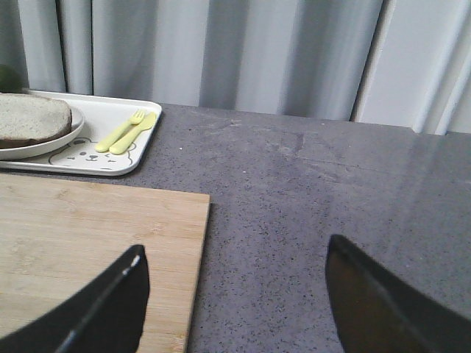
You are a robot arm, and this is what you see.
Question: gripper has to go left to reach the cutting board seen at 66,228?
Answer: yep

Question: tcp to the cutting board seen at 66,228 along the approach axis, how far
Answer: 238 mm

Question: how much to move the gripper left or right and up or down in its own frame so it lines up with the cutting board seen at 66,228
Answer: left 180 mm / down 123 mm

